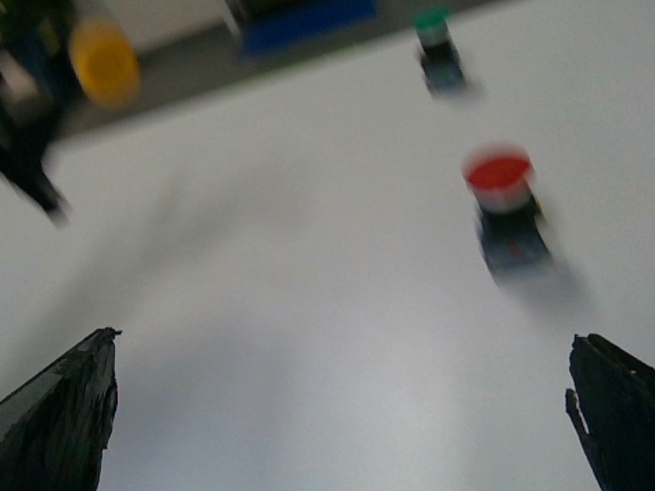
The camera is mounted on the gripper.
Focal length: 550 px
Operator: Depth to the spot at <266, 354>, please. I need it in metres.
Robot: 0.402
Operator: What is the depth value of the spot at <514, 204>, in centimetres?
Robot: 33.3
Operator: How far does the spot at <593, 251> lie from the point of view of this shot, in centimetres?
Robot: 35.5
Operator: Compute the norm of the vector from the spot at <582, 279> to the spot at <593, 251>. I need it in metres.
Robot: 0.023
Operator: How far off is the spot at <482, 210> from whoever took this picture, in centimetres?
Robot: 34.3
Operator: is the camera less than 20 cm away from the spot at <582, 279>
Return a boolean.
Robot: False
